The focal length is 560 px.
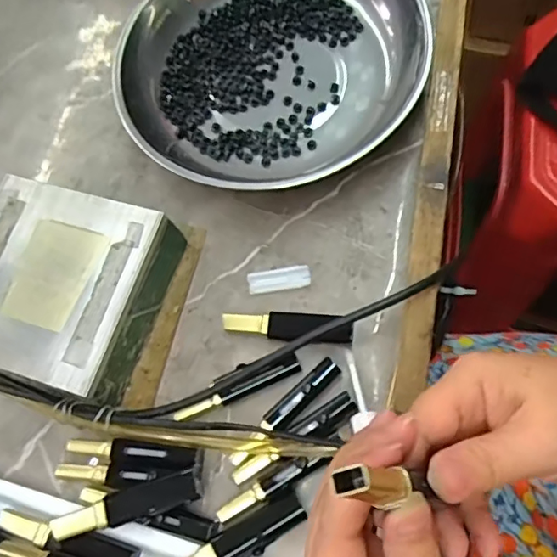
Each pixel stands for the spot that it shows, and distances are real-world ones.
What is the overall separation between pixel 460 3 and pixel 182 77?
21.5cm

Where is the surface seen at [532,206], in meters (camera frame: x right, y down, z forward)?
(0.258, -0.073, 0.563)

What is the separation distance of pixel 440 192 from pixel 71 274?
0.24m

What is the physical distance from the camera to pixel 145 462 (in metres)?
0.33

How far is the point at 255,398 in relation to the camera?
0.35 metres

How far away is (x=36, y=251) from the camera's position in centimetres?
35.5

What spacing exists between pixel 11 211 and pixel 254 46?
22.5 centimetres

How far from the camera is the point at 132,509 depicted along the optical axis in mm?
313

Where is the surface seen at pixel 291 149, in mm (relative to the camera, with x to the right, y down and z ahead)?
(10, -95, 409)

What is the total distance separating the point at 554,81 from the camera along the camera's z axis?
22.13 inches

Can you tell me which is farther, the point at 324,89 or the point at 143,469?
the point at 324,89

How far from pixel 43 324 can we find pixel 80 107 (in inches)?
8.15

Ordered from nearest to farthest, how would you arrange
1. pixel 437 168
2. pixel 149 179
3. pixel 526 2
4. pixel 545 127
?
1. pixel 437 168
2. pixel 149 179
3. pixel 545 127
4. pixel 526 2

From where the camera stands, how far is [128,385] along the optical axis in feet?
1.19

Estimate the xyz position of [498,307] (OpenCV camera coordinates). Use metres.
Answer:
(0.246, 0.033, 0.620)

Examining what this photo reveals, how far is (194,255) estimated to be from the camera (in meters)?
0.39

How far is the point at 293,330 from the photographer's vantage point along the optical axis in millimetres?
353

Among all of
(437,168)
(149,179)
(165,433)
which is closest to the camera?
(165,433)

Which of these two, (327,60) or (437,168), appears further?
(327,60)

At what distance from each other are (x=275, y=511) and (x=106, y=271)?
173 mm

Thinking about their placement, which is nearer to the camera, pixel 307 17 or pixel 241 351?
pixel 241 351

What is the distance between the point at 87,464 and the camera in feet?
1.10
